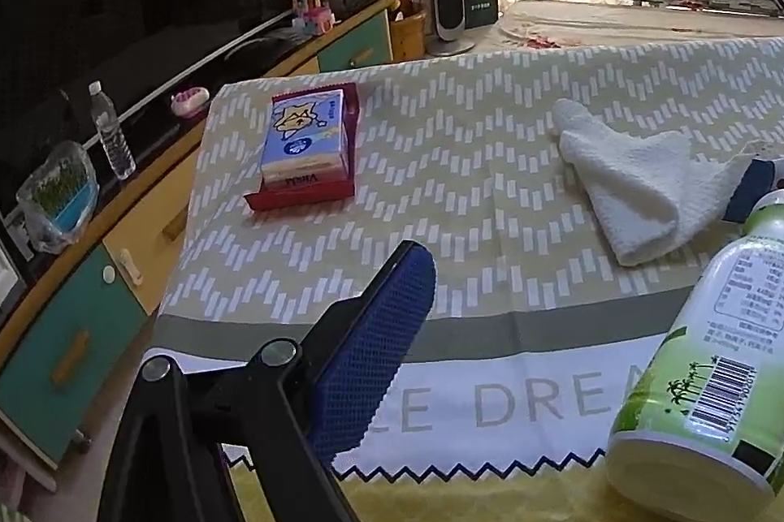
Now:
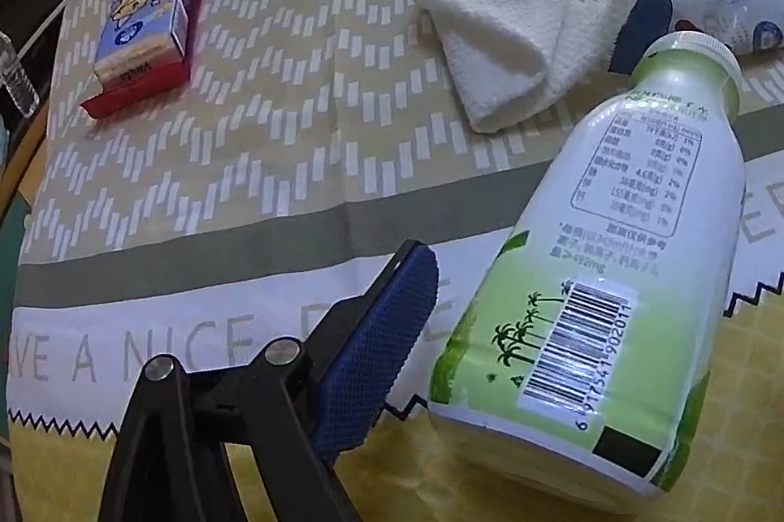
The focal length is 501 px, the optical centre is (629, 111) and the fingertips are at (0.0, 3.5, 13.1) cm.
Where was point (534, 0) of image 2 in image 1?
[664, 161]
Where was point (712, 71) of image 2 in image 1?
out of view
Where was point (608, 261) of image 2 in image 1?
[740, 344]
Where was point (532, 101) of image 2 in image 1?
[666, 242]
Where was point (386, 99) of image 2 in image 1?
[542, 234]
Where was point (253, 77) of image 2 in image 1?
[418, 203]
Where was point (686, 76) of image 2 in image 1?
out of view
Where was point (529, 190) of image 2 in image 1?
[679, 303]
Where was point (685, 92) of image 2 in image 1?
out of view
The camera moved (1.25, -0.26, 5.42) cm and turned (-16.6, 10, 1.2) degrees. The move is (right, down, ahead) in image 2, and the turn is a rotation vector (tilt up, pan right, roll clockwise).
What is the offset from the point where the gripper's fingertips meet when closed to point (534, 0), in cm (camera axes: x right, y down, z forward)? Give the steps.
In image 1: (664, 161)
Lens distortion: too large to triangulate
Depth ≈ 21.5 cm
Right of the camera ≈ -4.2 cm
Down from the camera ≈ -4.9 cm
Offset = (right, down, depth) - fingertips = (-4.2, -4.9, 21.5) - (0.0, 3.5, 13.1) = (-4.2, -8.4, 8.4) cm
Between the fingers? no
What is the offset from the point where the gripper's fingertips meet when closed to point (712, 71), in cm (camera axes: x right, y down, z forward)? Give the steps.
In image 1: out of view, so can't triangulate
Depth ≈ 16.4 cm
Right of the camera = (x - centre x) · depth / focal length = (712 - 629) · 16.4 / 501 = 2.7 cm
Down from the camera = (y - centre y) · depth / focal length = (71 - 111) · 16.4 / 501 = -1.3 cm
Offset = (right, down, depth) - fingertips = (2.7, -1.3, 16.4) - (0.0, 3.5, 13.1) = (2.7, -4.8, 3.3) cm
Between the fingers? no
